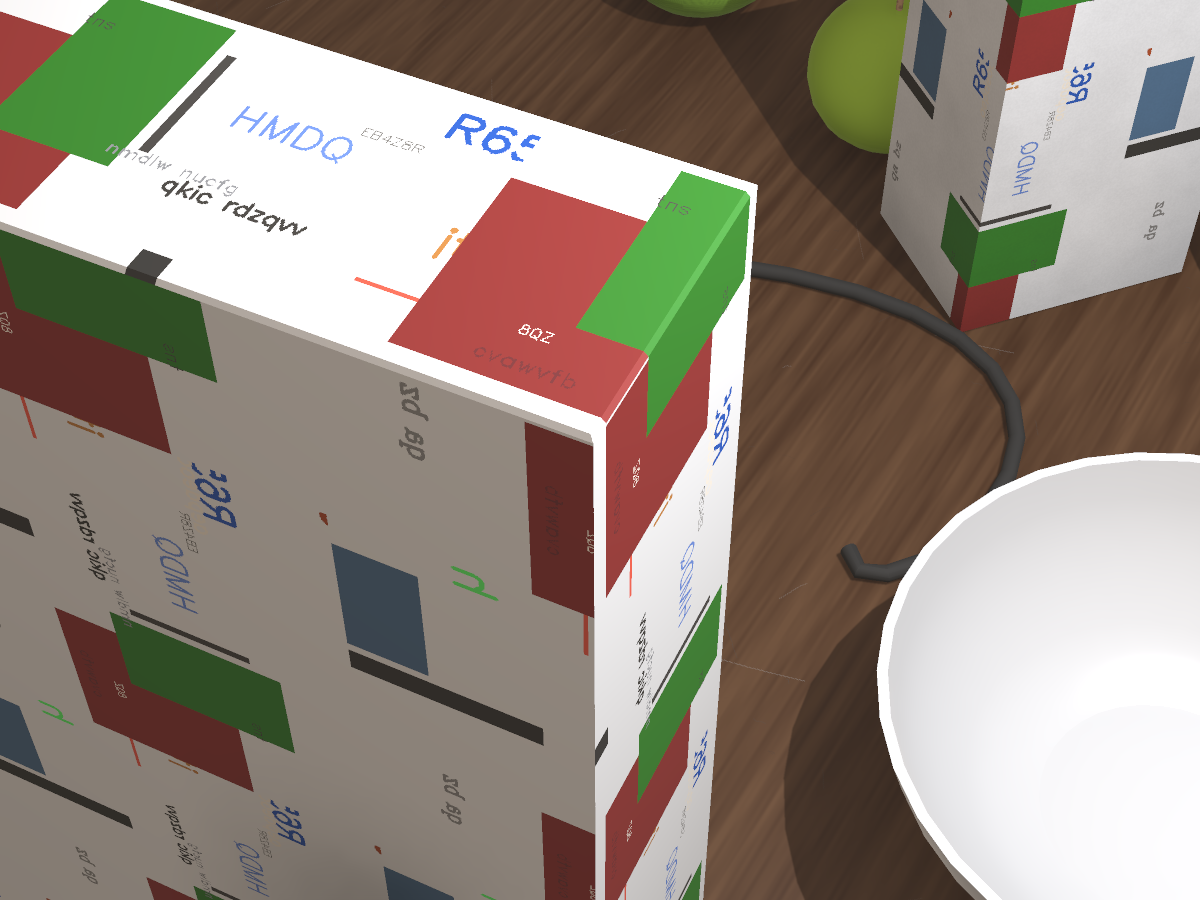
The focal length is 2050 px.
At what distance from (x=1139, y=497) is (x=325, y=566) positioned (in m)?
0.341

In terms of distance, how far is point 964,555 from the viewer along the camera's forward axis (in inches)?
23.41

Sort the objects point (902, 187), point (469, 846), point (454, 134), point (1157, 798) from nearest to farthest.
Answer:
1. point (454, 134)
2. point (469, 846)
3. point (1157, 798)
4. point (902, 187)

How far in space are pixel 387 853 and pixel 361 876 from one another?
0.055ft

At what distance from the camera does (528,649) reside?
1.075 feet

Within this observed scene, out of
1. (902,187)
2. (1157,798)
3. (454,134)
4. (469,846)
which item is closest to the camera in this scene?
(454,134)

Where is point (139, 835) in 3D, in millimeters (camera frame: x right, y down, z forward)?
(-103, 86, 457)

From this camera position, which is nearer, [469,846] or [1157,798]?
[469,846]

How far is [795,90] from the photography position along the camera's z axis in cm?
80.5

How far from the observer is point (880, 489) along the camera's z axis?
673 mm

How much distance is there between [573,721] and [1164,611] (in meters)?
0.331

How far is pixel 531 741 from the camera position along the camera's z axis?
348mm

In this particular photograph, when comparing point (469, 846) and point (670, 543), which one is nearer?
point (670, 543)

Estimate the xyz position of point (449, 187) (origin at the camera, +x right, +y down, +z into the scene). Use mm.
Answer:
(-23, -40, 315)

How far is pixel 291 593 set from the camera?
13.75 inches

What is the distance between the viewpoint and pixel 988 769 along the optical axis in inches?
23.32

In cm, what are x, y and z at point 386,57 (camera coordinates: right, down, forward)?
(-8.5, -15.7, 81.9)

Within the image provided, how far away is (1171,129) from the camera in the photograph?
0.678 meters

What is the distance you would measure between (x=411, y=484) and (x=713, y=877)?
0.986ft

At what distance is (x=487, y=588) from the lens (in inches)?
12.61

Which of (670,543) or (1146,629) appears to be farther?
(1146,629)

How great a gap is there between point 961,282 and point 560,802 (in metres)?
0.389

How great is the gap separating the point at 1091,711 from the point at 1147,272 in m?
0.191
